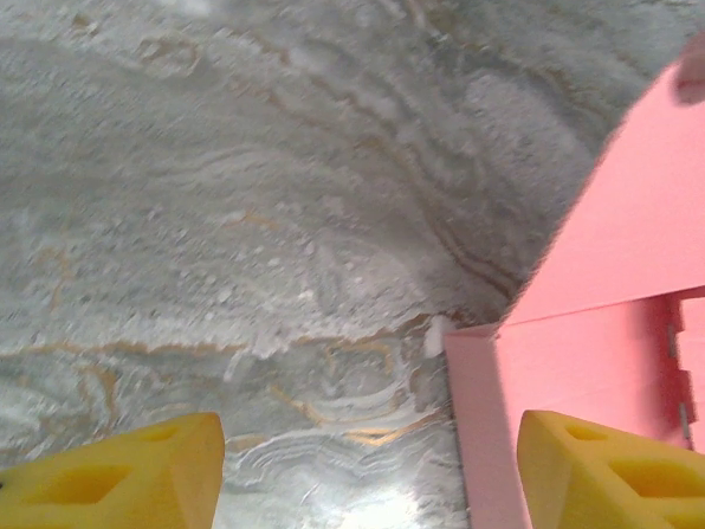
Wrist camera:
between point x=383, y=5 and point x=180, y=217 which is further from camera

point x=383, y=5

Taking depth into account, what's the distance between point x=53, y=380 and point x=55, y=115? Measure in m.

0.091

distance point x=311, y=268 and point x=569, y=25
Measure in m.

0.201

